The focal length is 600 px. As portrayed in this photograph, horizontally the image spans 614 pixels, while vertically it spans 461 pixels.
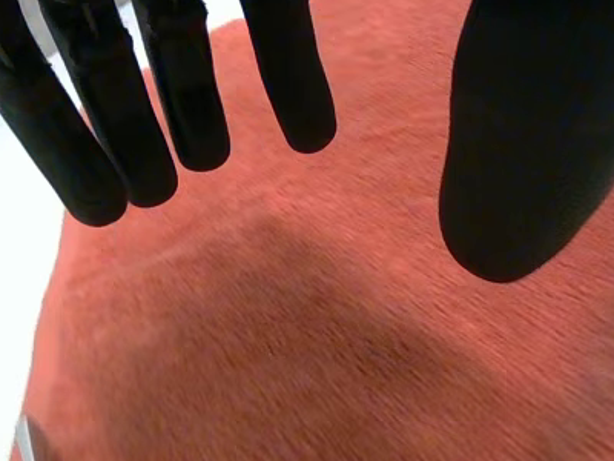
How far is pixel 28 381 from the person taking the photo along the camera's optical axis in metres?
0.218

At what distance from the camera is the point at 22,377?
22.8 cm

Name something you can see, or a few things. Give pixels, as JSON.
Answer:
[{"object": "orange towel", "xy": [384, 417]}]

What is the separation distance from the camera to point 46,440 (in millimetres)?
188

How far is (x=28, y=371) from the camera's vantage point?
0.744 feet

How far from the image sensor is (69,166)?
0.369ft

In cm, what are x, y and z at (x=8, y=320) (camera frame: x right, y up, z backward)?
(-13.4, -4.0, -25.9)

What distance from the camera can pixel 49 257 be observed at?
0.289m

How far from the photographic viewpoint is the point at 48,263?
0.285 m

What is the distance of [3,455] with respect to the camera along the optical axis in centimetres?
20.0
